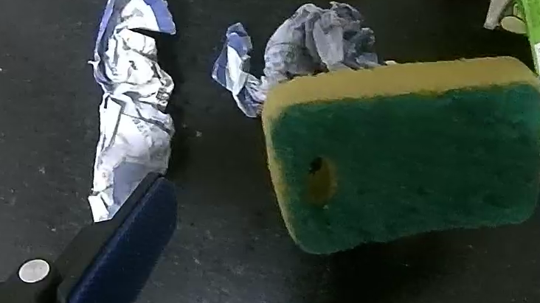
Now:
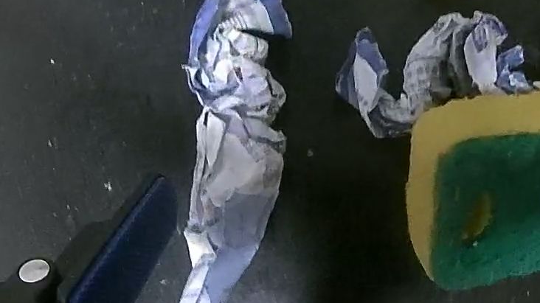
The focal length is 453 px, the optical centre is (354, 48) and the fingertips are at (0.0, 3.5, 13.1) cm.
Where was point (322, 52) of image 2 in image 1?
[209, 47]
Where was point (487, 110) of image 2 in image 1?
[318, 82]
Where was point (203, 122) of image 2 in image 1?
[104, 107]
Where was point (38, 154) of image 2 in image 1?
out of view
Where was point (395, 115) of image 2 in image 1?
[259, 95]
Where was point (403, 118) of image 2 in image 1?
[264, 97]
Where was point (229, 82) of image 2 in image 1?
[127, 74]
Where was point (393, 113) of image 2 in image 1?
[258, 94]
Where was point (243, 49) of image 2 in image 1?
[134, 45]
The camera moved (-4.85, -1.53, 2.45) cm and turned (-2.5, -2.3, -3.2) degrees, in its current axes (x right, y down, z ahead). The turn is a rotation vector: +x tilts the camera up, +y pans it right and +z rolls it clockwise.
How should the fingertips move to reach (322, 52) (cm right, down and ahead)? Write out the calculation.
Same point in image 1: (209, 47)
Lens distortion: small
Without the rotation = (209, 47) rotated by (2.5, 2.3, 3.2) degrees = (229, 20)
Shift in x = 229 - 322 = -93 px
Pixels from centre = 229 - 354 = -125 px
Depth = (focal length × move right - pixels from centre × move ahead) / shift = (453 × (-4.85) - (-125) × 2.45) / (-93) = (-2197.05 - (-306.25)) / (-93) = -1890.8 / (-93) = 20.3 cm
Right of the camera = (x - centre x) × depth / focal length = (322 - 354) × 20.3 / 453 = -1.4 cm
Down from the camera = (y - centre y) × depth / focal length = (52 - 48) × 20.3 / 453 = 0.2 cm
Offset = (right, down, depth) - fingertips = (-1.4, 0.2, 20.3) - (0.0, 3.5, 13.1) = (-1.4, -3.3, 7.2) cm
Between the fingers? no
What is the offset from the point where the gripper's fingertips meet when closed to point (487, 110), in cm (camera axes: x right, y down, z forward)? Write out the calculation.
Same point in image 1: (318, 82)
Lens distortion: small
Without the rotation = (318, 82) rotated by (2.5, 2.3, 3.2) degrees = (335, 61)
Shift in x = 335 - 487 = -152 px
Pixels from centre = 335 - 354 = -19 px
Depth = (focal length × move right - pixels from centre × move ahead) / shift = (453 × (-4.85) - (-19) × 2.45) / (-152) = (-2197.05 - (-46.55)) / (-152) = -2150.5 / (-152) = 14.1 cm
Right of the camera ≈ 4.3 cm
Down from the camera ≈ 2.0 cm
Offset = (right, down, depth) - fingertips = (4.3, 2.0, 14.1) - (0.0, 3.5, 13.1) = (4.3, -1.5, 1.0) cm
Between the fingers? maybe
